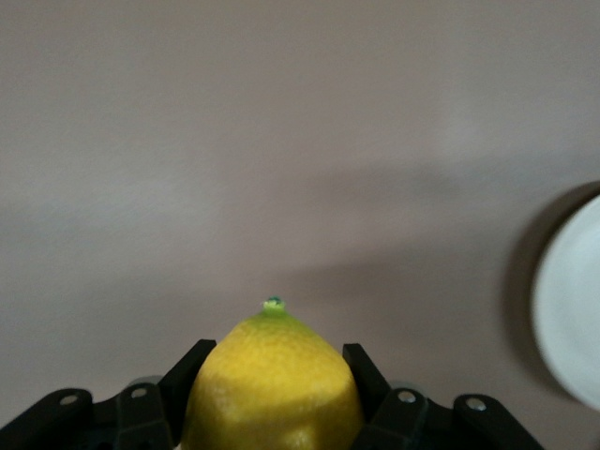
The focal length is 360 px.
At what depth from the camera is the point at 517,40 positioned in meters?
0.28

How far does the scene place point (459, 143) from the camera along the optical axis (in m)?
0.29

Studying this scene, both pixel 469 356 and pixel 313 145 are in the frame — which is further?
pixel 469 356

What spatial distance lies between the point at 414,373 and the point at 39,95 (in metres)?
0.37

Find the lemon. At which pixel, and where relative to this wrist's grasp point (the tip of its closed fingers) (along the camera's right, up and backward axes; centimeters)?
[273, 384], offset (0.2, 1.6, 5.7)

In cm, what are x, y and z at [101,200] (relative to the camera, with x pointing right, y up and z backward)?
(-15.9, 2.3, -28.5)

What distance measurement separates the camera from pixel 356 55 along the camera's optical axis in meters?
0.28

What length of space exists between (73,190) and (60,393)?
22.2 cm

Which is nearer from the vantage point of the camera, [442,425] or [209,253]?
[442,425]

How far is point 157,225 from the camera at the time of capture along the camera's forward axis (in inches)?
11.35

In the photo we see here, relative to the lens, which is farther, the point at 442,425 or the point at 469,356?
the point at 469,356

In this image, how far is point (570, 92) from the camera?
290 mm

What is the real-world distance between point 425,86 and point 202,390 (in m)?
0.27

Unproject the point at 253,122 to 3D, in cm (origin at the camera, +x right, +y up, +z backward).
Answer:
(-3.9, 8.3, -28.3)

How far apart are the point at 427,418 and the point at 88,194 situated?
28.4 centimetres

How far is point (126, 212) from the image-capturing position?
0.29 m

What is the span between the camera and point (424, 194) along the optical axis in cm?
29.4

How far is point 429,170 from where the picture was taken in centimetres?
29.2
